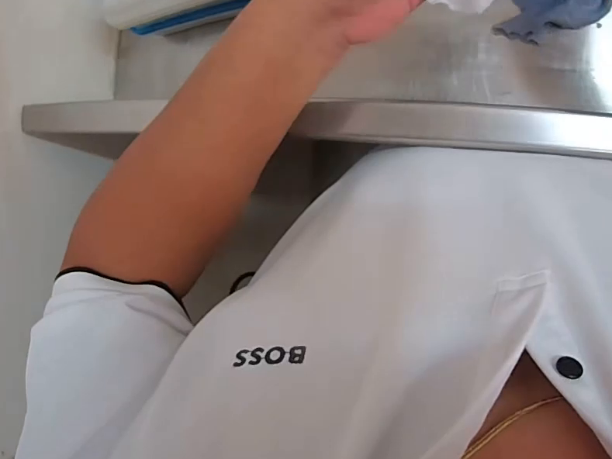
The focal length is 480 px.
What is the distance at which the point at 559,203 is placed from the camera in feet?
0.761

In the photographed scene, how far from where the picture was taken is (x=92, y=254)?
0.948 ft

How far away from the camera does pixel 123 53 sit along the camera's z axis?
0.560 m

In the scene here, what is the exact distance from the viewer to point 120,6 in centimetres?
44.3

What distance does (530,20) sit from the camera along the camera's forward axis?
0.389m

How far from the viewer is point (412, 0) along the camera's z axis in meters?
0.262

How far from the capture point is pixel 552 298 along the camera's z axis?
17.9 cm

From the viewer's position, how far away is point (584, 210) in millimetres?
225
